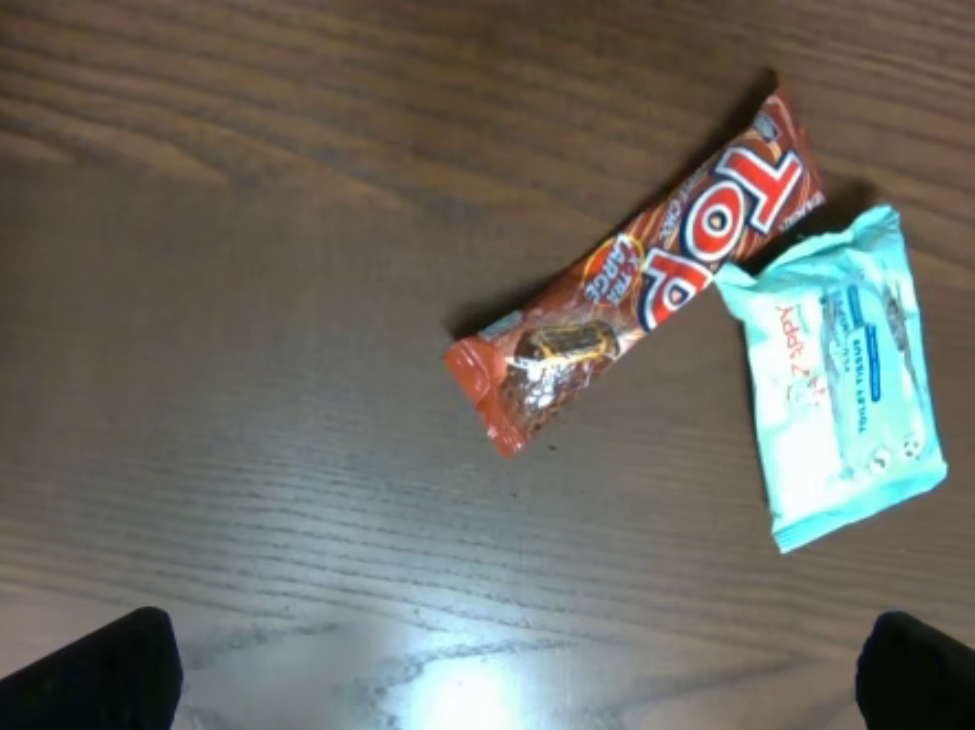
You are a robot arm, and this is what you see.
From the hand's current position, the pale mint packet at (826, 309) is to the right.
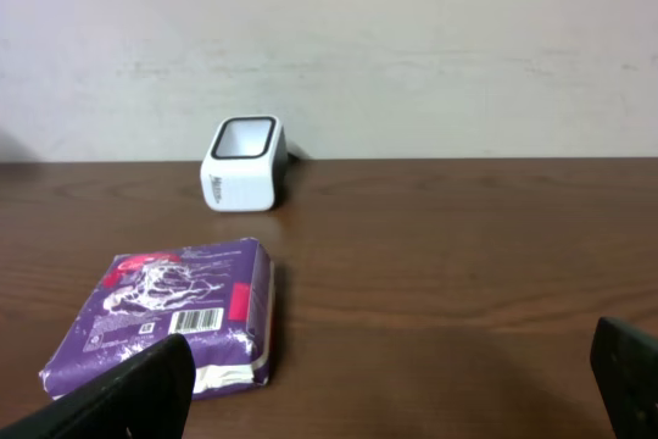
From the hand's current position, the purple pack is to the left.
